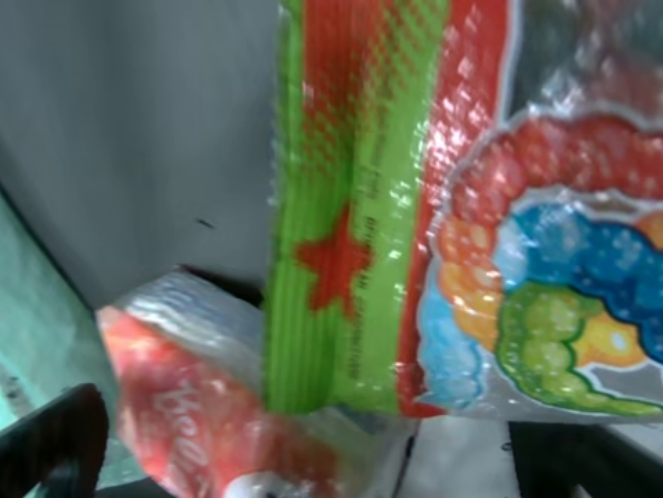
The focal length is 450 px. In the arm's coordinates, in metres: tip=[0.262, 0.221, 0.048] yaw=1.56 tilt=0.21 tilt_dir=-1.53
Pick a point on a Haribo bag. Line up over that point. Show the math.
Haribo bag: at (510, 281)
Going straight down, the gripper lands at: (306, 409)
Offset right in the picture ≈ 0.030 m
Offset up in the picture ≈ 0.044 m
Picture right, in the arm's axes = (cos(yaw), sin(yaw)) = (cos(1.56), sin(1.56)) = (0.011, 1.000)
Picture up, in the arm's axes = (-sin(yaw), cos(yaw)) = (-1.000, 0.011)
Move = offset right × picture right + offset up × picture up = 0.030 × (0.011, 1.000) + 0.044 × (-1.000, 0.011) = (-0.044, 0.030) m
Goal = tip + move = (0.262, 0.221) + (-0.044, 0.030) = (0.218, 0.251) m
Distance to move = √((-0.044)² + 0.030²) = 0.053 m
Lined up before moving (within 0.02 m)? 0.053 ≥ 0.02, so no
